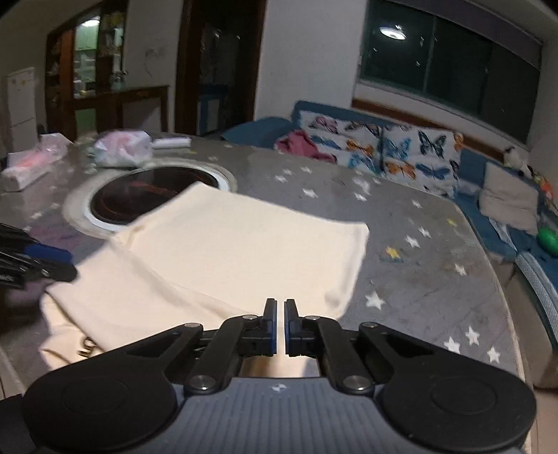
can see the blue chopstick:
nope
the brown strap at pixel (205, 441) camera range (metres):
can't see any brown strap
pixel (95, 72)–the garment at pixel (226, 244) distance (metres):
3.58
